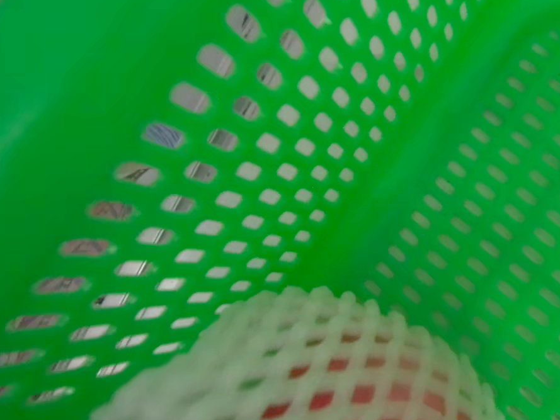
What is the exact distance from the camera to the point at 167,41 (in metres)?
0.070

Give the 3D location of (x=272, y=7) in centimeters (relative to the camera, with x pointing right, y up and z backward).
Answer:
(-0.1, 3.4, -7.8)

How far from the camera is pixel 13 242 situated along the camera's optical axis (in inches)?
2.93

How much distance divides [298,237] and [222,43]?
0.065m

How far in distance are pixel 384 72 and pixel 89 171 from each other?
72mm

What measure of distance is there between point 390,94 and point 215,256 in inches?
2.43

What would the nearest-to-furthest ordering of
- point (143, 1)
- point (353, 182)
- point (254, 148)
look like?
point (143, 1) < point (254, 148) < point (353, 182)

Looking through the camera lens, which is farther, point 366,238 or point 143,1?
point 366,238

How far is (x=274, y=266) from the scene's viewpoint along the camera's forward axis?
131 mm

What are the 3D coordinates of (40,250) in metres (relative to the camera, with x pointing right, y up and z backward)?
(-0.035, -0.006, -0.078)

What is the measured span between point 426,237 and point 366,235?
0.020 metres

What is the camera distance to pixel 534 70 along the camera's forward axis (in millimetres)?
120

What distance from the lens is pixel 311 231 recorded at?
132 millimetres

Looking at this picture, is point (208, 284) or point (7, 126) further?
point (208, 284)

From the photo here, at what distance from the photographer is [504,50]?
0.123 meters

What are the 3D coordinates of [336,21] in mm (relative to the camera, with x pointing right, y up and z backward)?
(12, 38, -90)

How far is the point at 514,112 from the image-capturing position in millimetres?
122

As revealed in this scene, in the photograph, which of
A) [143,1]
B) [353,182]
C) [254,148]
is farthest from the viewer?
[353,182]

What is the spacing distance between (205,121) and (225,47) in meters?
0.014

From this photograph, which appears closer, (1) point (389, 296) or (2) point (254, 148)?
(2) point (254, 148)

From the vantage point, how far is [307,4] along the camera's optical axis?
0.083 meters

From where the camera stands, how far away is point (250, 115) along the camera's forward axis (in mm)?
92

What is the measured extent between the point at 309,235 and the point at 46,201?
0.239 ft
